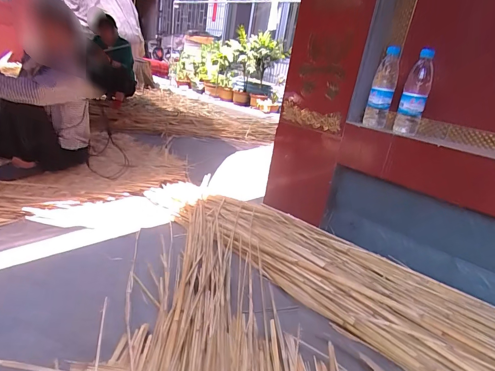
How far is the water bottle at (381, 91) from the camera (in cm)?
90.3
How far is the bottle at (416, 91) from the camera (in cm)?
84.9
